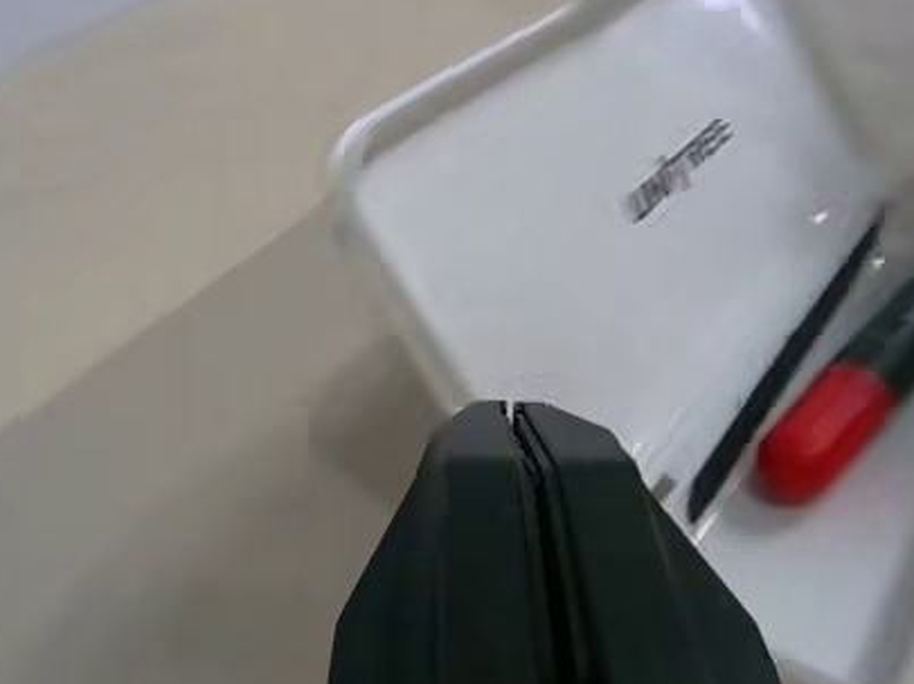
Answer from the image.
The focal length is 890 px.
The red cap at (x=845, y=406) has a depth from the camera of 20.5 centimeters.
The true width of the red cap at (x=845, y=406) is 1.7 centimeters.
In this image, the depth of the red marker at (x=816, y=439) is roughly 19.9 centimeters.
